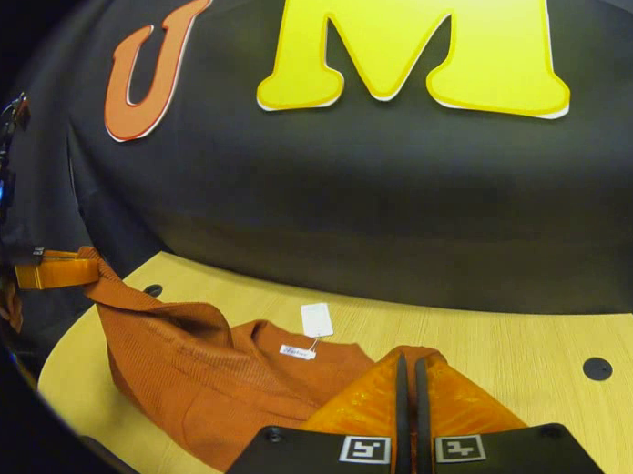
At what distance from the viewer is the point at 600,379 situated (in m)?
0.209

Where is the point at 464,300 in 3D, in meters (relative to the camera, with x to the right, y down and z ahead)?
(0.226, 0.117, 0.401)

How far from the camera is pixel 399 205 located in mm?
330

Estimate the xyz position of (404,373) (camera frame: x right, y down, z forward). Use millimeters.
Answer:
(34, 69, 111)

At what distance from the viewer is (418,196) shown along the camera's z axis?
12.32 inches

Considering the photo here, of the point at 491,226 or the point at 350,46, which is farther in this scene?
the point at 491,226

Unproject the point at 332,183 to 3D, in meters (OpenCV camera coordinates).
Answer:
(0.018, -0.073, 0.348)

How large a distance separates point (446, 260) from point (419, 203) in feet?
0.349

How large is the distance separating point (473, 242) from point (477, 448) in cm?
32.1

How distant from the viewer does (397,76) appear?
0.824 ft

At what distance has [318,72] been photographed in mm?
285

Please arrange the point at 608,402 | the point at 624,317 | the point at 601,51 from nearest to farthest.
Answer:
1. the point at 601,51
2. the point at 608,402
3. the point at 624,317

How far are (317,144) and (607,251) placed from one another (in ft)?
1.368

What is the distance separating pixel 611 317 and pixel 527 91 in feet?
1.543

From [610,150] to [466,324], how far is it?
1.170 feet

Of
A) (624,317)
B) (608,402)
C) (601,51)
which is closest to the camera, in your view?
(601,51)

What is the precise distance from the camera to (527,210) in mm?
264

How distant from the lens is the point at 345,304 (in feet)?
1.604

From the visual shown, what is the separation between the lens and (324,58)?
0.274 metres

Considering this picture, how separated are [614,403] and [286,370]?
0.467 metres

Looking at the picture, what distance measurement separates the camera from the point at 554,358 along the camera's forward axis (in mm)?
280

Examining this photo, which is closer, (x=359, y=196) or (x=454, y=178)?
(x=454, y=178)

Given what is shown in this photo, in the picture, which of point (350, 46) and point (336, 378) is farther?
point (336, 378)
